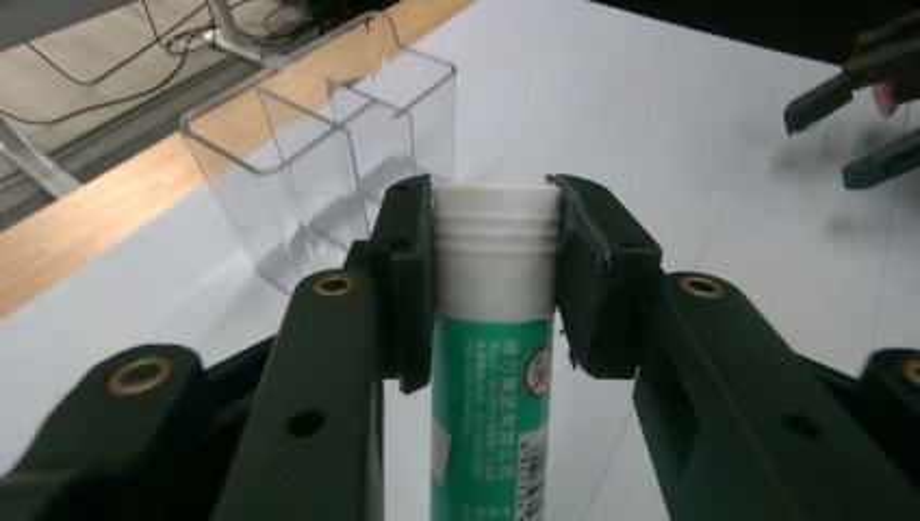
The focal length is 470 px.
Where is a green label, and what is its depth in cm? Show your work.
Location: (493, 357)
Edge pixels: (434, 418), (544, 421)
Span in the image = sqrt((544 - 434)^2 + (421 - 418)^2) = 110 px
Physical span ≈ 2.4 cm
Distance from the camera = focal length * physical span / span in the image = 470 * 2.4 / 110 = 10.3 cm
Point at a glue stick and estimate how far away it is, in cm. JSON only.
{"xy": [495, 222], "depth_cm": 9.6}
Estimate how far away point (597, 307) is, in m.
0.08
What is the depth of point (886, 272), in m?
0.28
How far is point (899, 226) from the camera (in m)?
0.30
